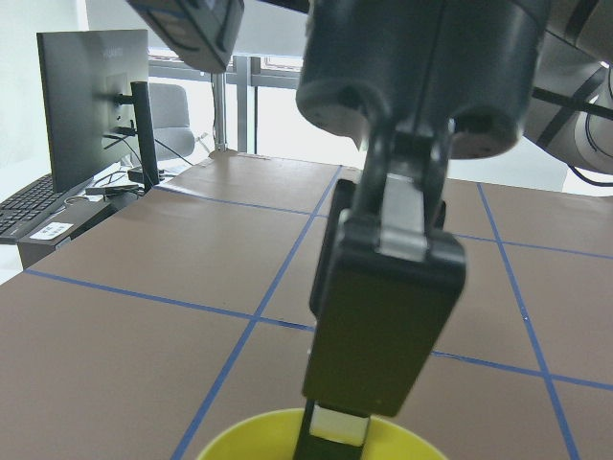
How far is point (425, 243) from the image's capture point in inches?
3.87

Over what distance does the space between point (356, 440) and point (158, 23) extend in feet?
0.515

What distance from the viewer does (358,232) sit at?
9.9 cm

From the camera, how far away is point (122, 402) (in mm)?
500

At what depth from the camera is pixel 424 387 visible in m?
0.550

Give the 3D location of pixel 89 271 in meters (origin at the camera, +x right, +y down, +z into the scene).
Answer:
(-0.359, 0.066, 0.735)

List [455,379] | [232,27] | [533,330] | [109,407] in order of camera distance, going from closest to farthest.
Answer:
[232,27]
[109,407]
[455,379]
[533,330]

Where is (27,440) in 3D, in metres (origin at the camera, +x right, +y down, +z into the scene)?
(-0.283, 0.211, 0.447)

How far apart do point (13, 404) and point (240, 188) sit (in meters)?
0.724

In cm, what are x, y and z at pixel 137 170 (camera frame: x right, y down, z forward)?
(-46.8, -17.1, 123.1)

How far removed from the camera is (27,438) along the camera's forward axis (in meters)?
0.450

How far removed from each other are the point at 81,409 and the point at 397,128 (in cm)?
50.5

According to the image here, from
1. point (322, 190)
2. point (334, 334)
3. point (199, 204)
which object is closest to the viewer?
point (334, 334)

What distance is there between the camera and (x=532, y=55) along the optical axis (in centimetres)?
13.6

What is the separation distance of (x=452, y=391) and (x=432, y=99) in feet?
1.649

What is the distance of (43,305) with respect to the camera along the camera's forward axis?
649 mm

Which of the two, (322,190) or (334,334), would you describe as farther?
(322,190)

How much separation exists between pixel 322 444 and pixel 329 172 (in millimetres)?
1176

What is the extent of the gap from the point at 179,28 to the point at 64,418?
470 mm

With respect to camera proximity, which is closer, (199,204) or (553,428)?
(553,428)

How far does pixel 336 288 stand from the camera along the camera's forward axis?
10.2cm

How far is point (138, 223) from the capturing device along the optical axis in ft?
2.980

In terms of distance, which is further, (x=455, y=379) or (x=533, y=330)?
(x=533, y=330)
